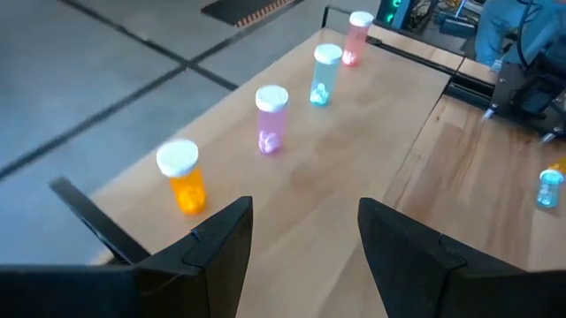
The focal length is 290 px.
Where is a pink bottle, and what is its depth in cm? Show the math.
Position in the image: (271, 95)
Opposite edges: (258, 119), (285, 119)
Span in pixels = 285 - 258 = 27 px
Physical span ≈ 2.2 cm
Distance = focal length * physical span / span in pixels = 290 * 2.2 / 27 = 23.6 cm
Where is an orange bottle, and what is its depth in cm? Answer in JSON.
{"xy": [178, 153], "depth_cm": 18.7}
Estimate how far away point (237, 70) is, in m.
2.043
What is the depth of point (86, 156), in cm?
146.4
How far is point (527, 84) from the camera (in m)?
0.530
